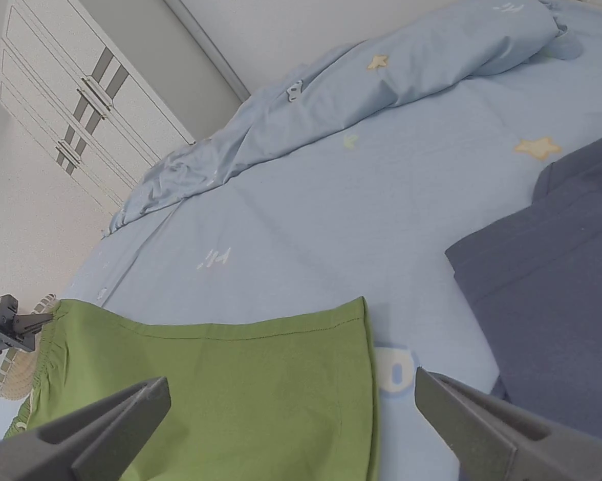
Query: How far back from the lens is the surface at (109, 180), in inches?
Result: 64.7 inches.
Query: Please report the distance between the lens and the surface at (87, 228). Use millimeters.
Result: 2036 millimeters.
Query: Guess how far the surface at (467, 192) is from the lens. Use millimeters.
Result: 176 millimeters.
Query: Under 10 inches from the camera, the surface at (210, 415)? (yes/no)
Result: Yes.
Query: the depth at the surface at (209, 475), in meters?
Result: 0.110 meters.
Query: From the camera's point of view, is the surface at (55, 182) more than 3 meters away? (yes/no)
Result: No.
